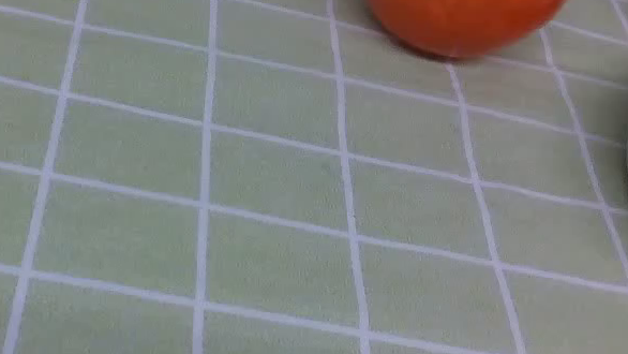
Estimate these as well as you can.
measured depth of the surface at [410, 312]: 29 centimetres.
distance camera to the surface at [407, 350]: 28 centimetres.
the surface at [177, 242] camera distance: 28 centimetres.
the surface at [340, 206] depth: 32 centimetres.
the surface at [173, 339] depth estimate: 25 centimetres.
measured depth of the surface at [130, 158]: 30 centimetres.
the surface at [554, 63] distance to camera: 42 centimetres.
